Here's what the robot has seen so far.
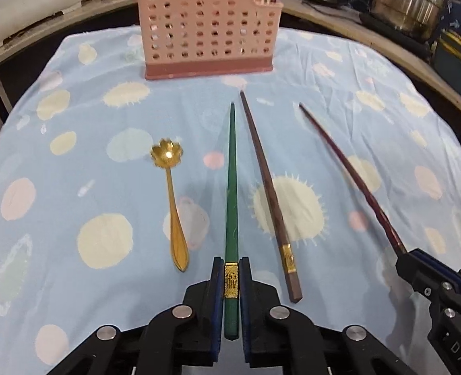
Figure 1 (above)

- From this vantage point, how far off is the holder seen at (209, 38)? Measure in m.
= 0.278
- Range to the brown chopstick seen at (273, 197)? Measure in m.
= 0.199
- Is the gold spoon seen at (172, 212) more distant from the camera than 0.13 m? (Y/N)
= Y
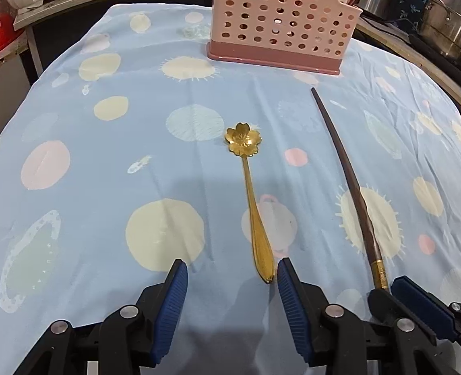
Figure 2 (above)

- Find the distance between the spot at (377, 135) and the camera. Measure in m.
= 0.231
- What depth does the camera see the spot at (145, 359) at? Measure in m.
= 0.060
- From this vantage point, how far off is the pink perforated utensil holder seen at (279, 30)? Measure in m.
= 0.251
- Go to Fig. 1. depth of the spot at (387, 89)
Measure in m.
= 0.346
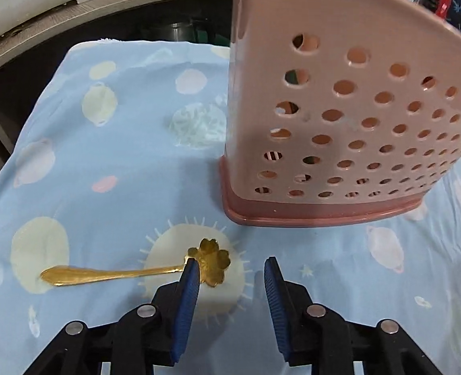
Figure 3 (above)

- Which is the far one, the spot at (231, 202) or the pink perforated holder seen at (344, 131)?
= spot at (231, 202)
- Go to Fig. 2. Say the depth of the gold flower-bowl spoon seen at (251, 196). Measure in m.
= 0.164
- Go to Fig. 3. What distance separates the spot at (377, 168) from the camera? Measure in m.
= 0.122
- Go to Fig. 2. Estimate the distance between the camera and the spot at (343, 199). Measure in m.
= 0.171
